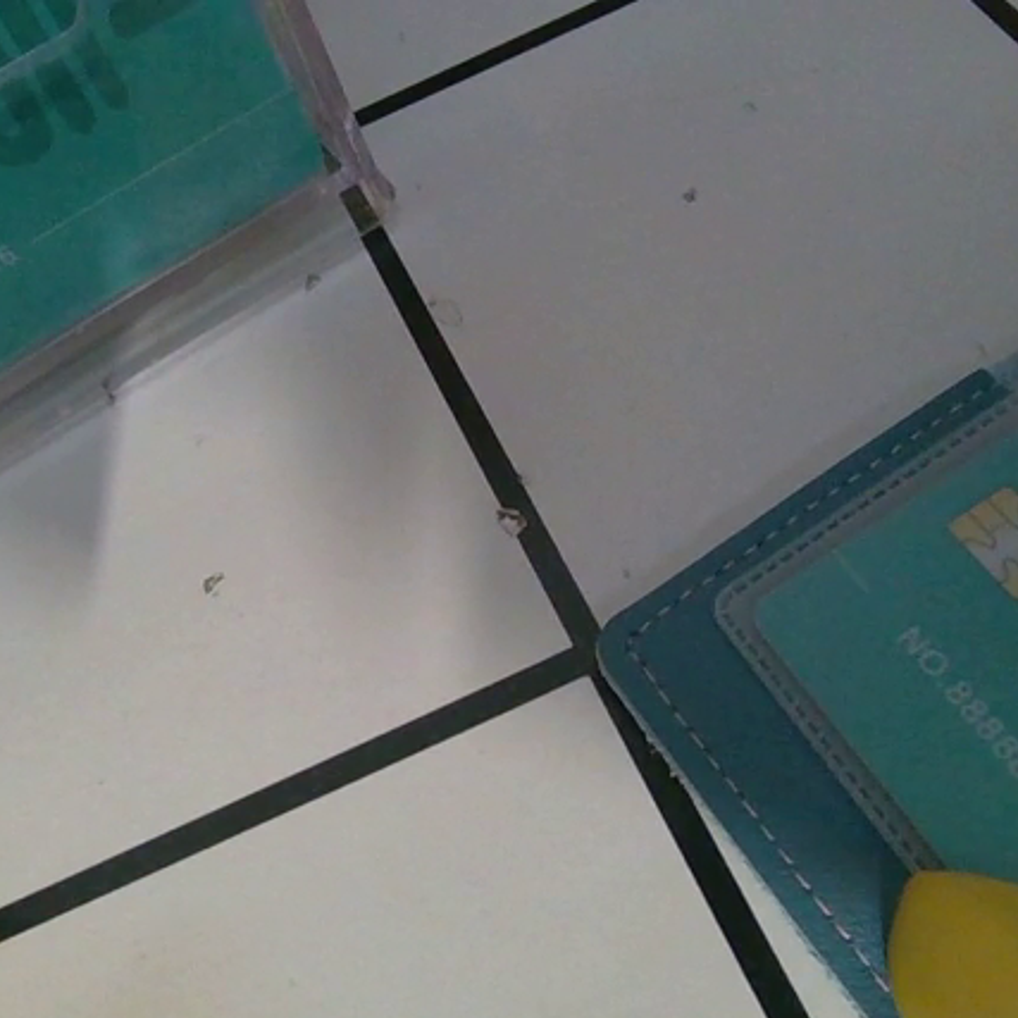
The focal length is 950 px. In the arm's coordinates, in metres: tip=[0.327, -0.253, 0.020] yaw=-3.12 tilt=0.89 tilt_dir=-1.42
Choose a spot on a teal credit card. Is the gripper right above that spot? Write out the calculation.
Teal credit card: at (985, 637)
Where the gripper would land: (445, 929)
Gap right in the picture ≈ 0.060 m
Gap up in the picture ≈ 0.028 m
Picture right, in the arm's axes = (cos(yaw), sin(yaw)) = (cos(-3.12), sin(-3.12)) = (-1.000, -0.022)
Picture up, in the arm's axes = (-sin(yaw), cos(yaw)) = (0.022, -1.000)
Move = gap right × picture right + gap up × picture up = 0.060 × (-1.000, -0.022) + 0.028 × (0.022, -1.000) = (-0.059, -0.029) m
Target = tip + move = (0.327, -0.253) + (-0.059, -0.029) = (0.268, -0.282) m
Distance to move = √((-0.059)² + (-0.029)²) = 0.066 m
Lined up (within 0.02 m)? 0.066 ≥ 0.02, so no
